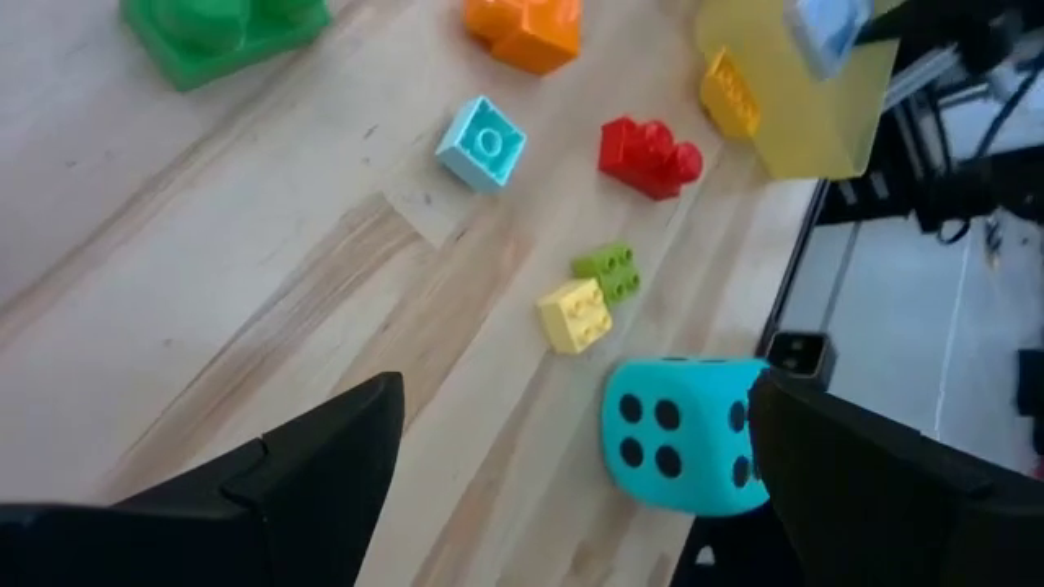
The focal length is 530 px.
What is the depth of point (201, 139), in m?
0.197
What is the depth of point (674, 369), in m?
0.289
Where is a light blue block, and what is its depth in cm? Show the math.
Position in the image: (483, 141)
Endpoints: (454, 122), (511, 170)
Apparent size = sqrt((511 - 454)^2 + (170 - 122)^2) = 75 px
Actual size ≈ 3.6 cm
Depth = focal length * actual size / apparent size = 530 * 3.6 / 75 = 25.4 cm
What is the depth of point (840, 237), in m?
2.680
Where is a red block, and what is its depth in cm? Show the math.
Position in the image: (654, 163)
Endpoints: (603, 130), (691, 180)
Apparent size = sqrt((691 - 603)^2 + (180 - 130)^2) = 101 px
Actual size ≈ 6.4 cm
Depth = focal length * actual size / apparent size = 530 * 6.4 / 101 = 33.6 cm
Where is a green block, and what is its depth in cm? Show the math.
Position in the image: (607, 266)
Endpoints: (598, 250), (620, 301)
Apparent size = sqrt((620 - 598)^2 + (301 - 250)^2) = 56 px
Actual size ≈ 3.2 cm
Depth = focal length * actual size / apparent size = 530 * 3.2 / 56 = 30.3 cm
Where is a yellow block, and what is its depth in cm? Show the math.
Position in the image: (575, 312)
Endpoints: (545, 333), (603, 300)
Apparent size = sqrt((603 - 545)^2 + (333 - 300)^2) = 67 px
Actual size ≈ 3.7 cm
Depth = focal length * actual size / apparent size = 530 * 3.7 / 67 = 29.3 cm
